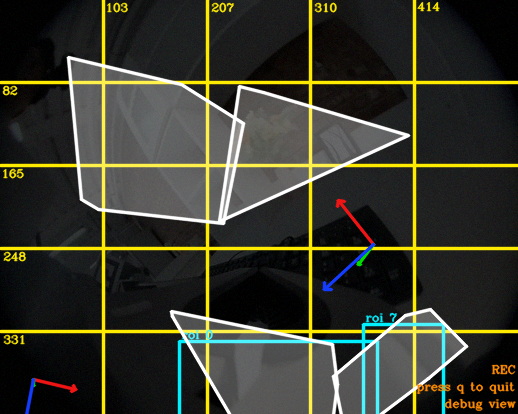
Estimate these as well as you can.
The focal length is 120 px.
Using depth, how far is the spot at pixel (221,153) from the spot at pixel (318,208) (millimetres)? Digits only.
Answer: 321
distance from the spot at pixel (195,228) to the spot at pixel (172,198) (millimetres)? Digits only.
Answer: 362
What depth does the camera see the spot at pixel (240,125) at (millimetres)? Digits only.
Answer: 294
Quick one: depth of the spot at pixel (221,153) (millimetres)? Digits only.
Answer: 355
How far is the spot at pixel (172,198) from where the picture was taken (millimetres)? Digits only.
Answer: 1020
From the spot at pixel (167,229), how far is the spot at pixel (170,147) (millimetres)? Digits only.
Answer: 1422
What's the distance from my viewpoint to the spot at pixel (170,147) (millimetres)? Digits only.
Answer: 419
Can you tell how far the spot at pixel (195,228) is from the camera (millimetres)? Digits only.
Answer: 1101
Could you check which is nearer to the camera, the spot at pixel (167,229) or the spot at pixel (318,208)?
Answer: spot at pixel (318,208)
